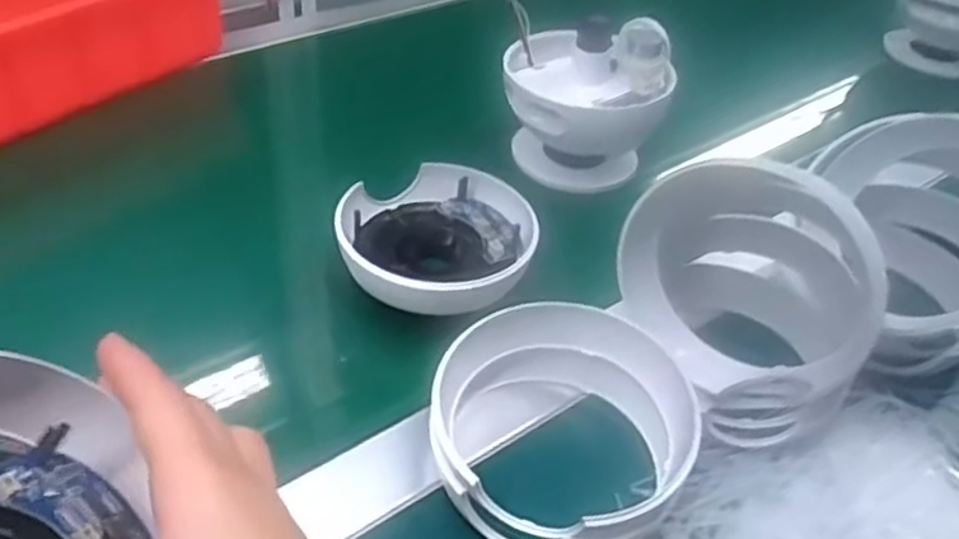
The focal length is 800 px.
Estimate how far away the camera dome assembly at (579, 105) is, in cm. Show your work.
Edge pixels: (594, 16), (593, 193)
Actual size ≈ 12.8 cm
Apparent size = √((594 − 593)² + (193 − 16)²) = 177 px
Depth = focal length × actual size ÷ apparent size = 800 × 12.8 ÷ 177 = 57.9 cm
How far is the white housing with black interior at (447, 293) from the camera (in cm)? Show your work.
Edge pixels: (334, 235), (540, 235)
Actual size ≈ 12.8 cm
Apparent size = 540 − 334 = 206 px
Depth = focal length × actual size ÷ apparent size = 800 × 12.8 ÷ 206 = 49.7 cm
